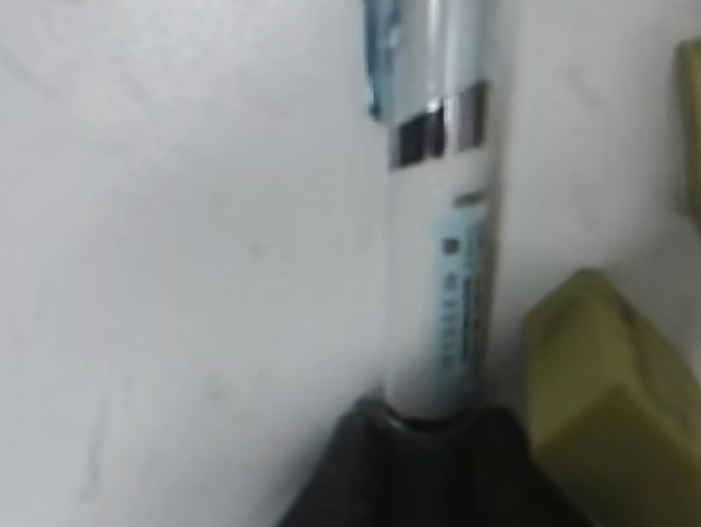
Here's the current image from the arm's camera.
Question: Camera-to-silver-blue pen @ column 439, row 180 range? I need it in centimeters.
Answer: 9.1 cm.

Question: Between the silver-blue pen @ column 439, row 180 and pixel column 607, row 267, how far is it? I need it in centimeters.
Answer: 2.4 cm.

Question: Length of the straight line joining pixel column 215, row 269 and pixel column 37, row 330? I need it in centimeters.
Answer: 2.5 cm.

Question: What's the length of the vector from pixel column 435, row 23 to pixel column 381, row 518? I need it in centimeters.
Answer: 5.3 cm.

Question: Is pixel column 435, row 23 more than 17 cm from where the picture was taken? Yes or no?
Answer: No.

Question: Depth of pixel column 381, row 518 from the viewer? I need it in centimeters.
Answer: 10.0 cm.

Question: How far is pixel column 344, row 442 away from pixel column 633, row 110? I need it in centimeters.
Answer: 5.0 cm.

Question: Could you estimate how far pixel column 344, row 442 is from the camera? I need it in centimeters.
Answer: 10.7 cm.

